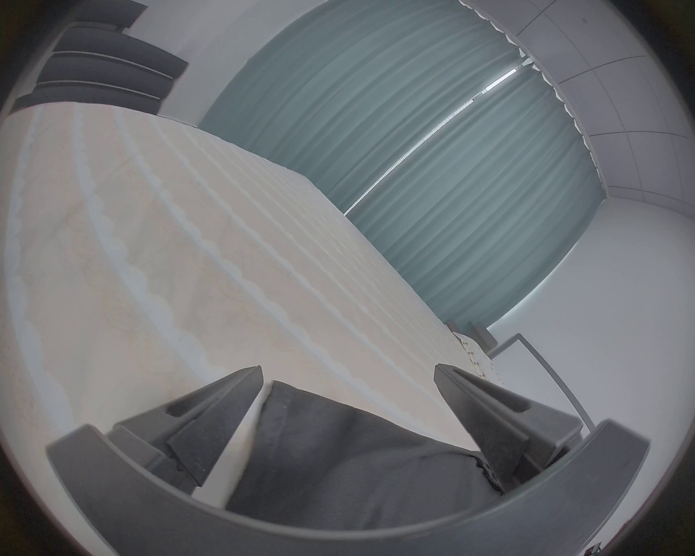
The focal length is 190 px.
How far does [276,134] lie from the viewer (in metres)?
1.18

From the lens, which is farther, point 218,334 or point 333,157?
point 333,157

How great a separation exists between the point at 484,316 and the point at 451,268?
65.4cm

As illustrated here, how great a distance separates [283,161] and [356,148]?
55.7cm

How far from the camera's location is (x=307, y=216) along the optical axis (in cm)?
45.7

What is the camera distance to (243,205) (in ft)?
0.80

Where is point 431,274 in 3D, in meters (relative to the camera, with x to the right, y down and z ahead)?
(0.688, -0.020, 1.427)

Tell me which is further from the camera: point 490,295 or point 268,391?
point 490,295

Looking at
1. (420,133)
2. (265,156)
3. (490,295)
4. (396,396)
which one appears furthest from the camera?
(490,295)

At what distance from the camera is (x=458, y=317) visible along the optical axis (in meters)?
1.54

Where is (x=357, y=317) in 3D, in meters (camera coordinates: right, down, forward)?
(0.017, 0.060, 0.277)

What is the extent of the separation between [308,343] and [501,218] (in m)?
1.72

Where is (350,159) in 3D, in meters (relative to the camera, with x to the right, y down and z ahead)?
(0.035, -0.837, 1.201)

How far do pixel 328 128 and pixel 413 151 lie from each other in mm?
631

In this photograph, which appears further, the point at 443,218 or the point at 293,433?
the point at 443,218

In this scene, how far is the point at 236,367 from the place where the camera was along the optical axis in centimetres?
10.0

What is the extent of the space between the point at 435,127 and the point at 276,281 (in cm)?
154.0

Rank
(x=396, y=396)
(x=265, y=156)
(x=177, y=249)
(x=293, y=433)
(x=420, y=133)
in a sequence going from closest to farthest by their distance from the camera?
1. (x=293, y=433)
2. (x=177, y=249)
3. (x=396, y=396)
4. (x=420, y=133)
5. (x=265, y=156)

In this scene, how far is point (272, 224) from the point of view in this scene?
0.27m

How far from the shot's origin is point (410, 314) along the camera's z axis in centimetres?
57.9

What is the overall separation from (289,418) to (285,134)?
5.413 ft

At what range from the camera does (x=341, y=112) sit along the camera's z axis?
3.542 ft

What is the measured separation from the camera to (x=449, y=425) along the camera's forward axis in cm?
24.2
